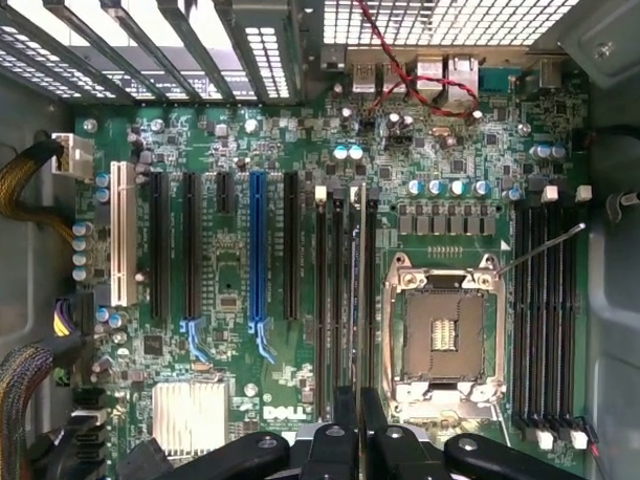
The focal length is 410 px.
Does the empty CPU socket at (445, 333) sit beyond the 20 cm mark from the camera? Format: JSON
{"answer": true}
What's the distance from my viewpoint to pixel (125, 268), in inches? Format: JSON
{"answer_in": 9.6}
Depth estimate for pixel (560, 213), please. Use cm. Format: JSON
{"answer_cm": 25.5}
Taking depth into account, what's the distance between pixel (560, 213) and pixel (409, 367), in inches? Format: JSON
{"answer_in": 5.3}
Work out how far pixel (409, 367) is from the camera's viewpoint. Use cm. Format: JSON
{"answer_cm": 25.7}
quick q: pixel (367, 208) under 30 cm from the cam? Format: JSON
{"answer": true}
